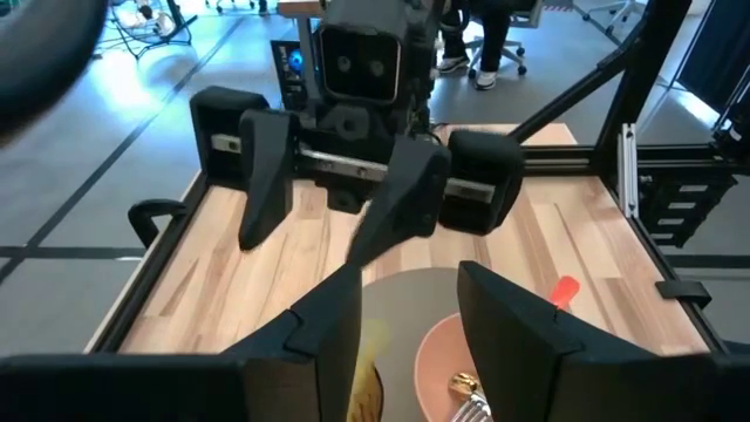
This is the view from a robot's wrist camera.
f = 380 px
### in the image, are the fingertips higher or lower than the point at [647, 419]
Higher

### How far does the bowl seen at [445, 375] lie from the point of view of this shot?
Around 40.9cm

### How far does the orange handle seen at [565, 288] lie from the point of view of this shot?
Around 38.4cm

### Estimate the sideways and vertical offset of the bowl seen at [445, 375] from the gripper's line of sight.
6.3cm right and 24.8cm down

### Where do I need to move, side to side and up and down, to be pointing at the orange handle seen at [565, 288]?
18.0cm right and 14.6cm down

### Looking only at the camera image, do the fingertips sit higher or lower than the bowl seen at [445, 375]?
Higher

